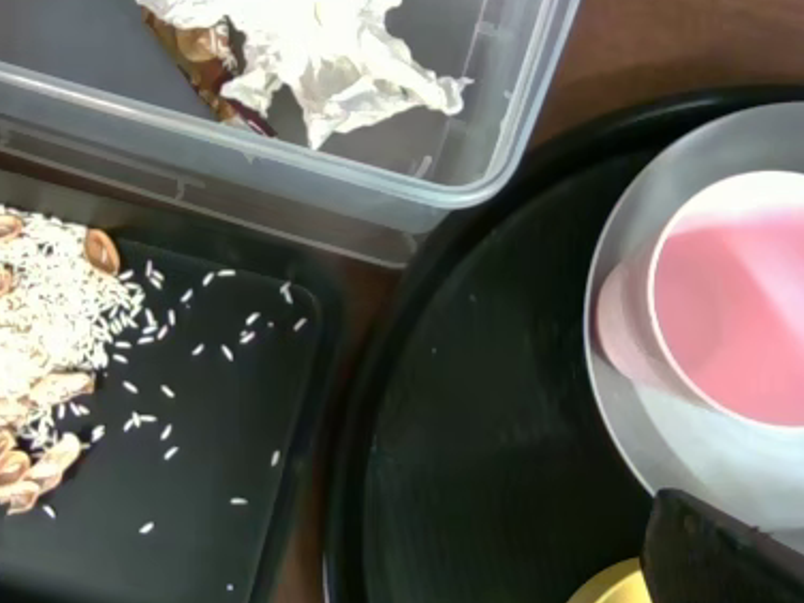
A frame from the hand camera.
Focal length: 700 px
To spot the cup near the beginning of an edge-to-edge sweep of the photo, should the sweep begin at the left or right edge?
right
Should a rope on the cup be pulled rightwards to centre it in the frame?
no
